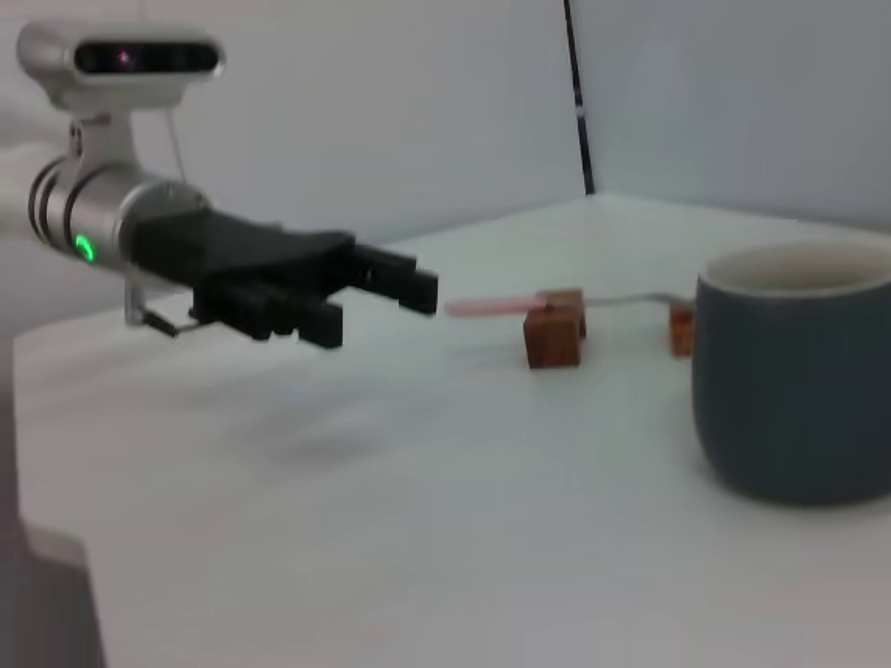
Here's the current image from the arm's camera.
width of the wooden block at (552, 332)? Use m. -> 0.030m or so.
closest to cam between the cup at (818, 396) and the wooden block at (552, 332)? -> The cup is closest.
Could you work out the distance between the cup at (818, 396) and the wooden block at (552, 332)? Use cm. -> 20.5cm
